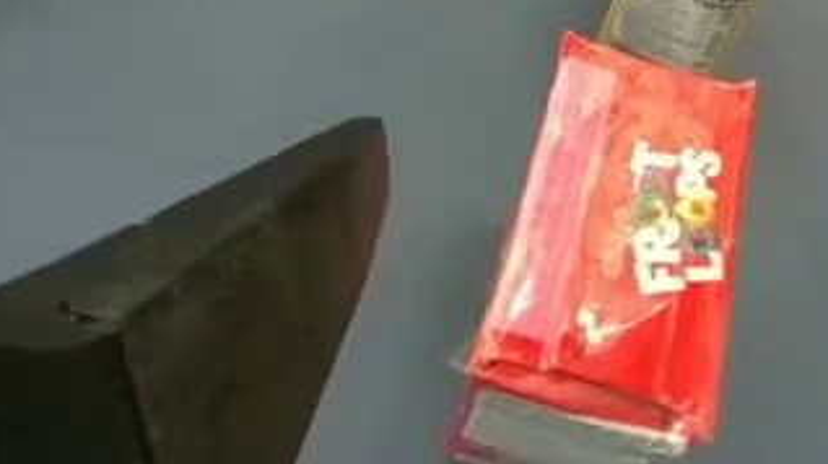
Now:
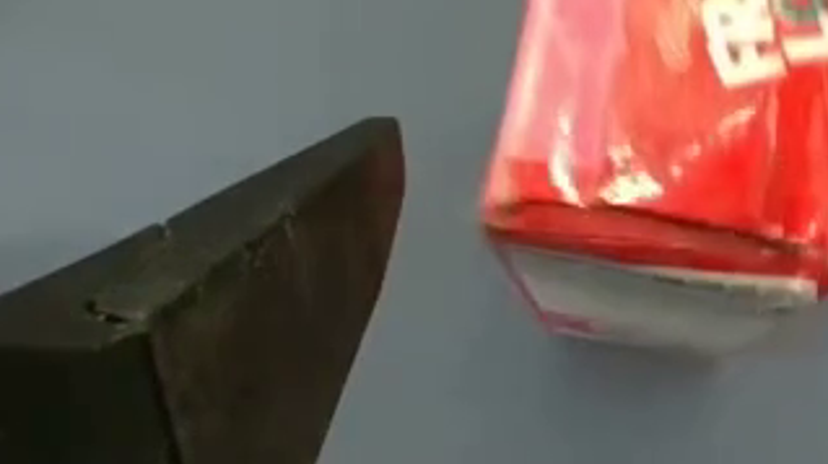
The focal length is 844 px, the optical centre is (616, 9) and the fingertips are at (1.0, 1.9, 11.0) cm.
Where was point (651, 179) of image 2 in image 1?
[586, 353]
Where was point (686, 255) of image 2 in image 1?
[603, 410]
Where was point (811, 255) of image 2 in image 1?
[686, 419]
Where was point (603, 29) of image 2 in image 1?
[566, 243]
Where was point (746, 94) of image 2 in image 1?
[656, 301]
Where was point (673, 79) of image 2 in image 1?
[608, 284]
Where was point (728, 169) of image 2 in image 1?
[638, 353]
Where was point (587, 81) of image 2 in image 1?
[551, 279]
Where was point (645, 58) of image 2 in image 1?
[591, 267]
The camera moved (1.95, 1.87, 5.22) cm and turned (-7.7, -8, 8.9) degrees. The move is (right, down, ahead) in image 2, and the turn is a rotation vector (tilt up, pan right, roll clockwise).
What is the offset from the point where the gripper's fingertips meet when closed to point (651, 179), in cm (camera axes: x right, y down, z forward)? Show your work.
Match in image 1: (586, 353)
Lens distortion: small
Without the rotation = (586, 353) rotated by (7.7, 8, -8.9) degrees = (746, 221)
Shift in x = 746 - 651 = 95 px
Pixels from centre = 746 - 616 = 130 px
Depth = (focal length * move right - pixels from centre * move ahead) / shift = (844 * 1.95 - 130 * 5.22) / 95 = (1645.8 - 678.6) / 95 = 967.2 / 95 = 10.2 cm
Right of the camera = (x - centre x) * depth / focal length = (651 - 616) * 10.2 / 844 = 0.4 cm
Down from the camera = (y - centre y) * depth / focal length = (179 - 9) * 10.2 / 844 = 2.1 cm
Offset = (right, down, depth) - fingertips = (0.4, 2.1, 10.2) - (1.0, 1.9, 11.0) = (-0.6, 0.2, -0.8) cm
If I closed now, would that point be between the fingertips? yes
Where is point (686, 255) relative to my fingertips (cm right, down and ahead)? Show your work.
Match in image 1: (603, 410)
Lens distortion: small
Without the rotation = (603, 410) rotated by (7.7, 8, -8.9) degrees = (770, 271)
Shift in x = 770 - 686 = 84 px
Pixels from centre = 770 - 616 = 154 px
Depth = (focal length * move right - pixels from centre * move ahead) / shift = (844 * 1.95 - 154 * 5.22) / 84 = (1645.8 - 803.88) / 84 = 841.92 / 84 = 10.0 cm
Right of the camera = (x - centre x) * depth / focal length = (686 - 616) * 10.0 / 844 = 0.8 cm
Down from the camera = (y - centre y) * depth / focal length = (255 - 9) * 10.0 / 844 = 2.9 cm
Offset = (right, down, depth) - fingertips = (0.8, 2.9, 10.0) - (1.0, 1.9, 11.0) = (-0.2, 1.0, -1.0) cm
If I closed now, would that point be between the fingertips? yes
